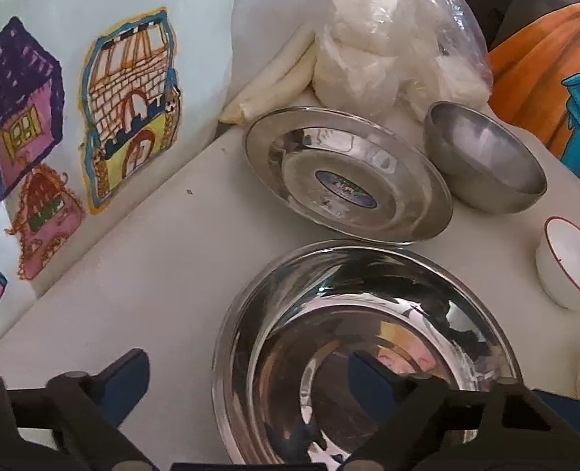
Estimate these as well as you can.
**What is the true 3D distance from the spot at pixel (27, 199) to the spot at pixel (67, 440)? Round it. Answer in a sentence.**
I get 5 inches.

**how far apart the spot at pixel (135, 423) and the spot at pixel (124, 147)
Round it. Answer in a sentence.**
It's about 6 inches.

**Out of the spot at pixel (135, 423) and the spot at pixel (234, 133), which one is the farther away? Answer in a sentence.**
It's the spot at pixel (234, 133).

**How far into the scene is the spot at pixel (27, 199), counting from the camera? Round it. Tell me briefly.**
Looks like 6 inches.

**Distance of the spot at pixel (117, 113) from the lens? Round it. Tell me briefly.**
Somewhere near 7 inches.

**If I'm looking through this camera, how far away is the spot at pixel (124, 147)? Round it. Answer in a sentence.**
The depth is 8 inches.

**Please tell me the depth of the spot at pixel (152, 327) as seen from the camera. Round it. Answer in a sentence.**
It's 7 inches away.

